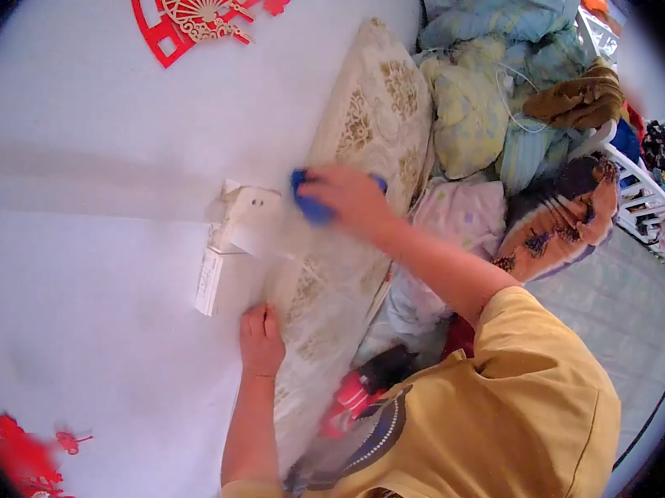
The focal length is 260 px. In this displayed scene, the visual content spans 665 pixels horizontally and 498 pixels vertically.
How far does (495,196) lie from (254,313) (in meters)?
0.729

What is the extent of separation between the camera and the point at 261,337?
0.394 meters

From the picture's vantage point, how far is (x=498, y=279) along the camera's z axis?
31.1cm

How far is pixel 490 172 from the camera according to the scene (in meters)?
0.647

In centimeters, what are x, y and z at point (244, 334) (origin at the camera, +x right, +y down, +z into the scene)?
(-14.8, 14.6, 39.9)

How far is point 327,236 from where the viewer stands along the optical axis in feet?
1.435

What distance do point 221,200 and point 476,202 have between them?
699 millimetres

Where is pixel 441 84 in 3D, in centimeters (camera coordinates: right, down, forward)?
(29.5, -43.9, 53.7)

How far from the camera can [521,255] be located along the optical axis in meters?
0.537

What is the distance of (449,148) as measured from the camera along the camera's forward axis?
64.4cm

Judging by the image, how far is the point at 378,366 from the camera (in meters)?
0.921

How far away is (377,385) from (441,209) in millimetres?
703

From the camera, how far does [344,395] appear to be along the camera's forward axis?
893 millimetres

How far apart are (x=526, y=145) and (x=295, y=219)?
673mm

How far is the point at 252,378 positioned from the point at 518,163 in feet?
2.774

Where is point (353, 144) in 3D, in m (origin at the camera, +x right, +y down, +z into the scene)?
(0.038, -0.182, 0.421)

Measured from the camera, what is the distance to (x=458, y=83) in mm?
515
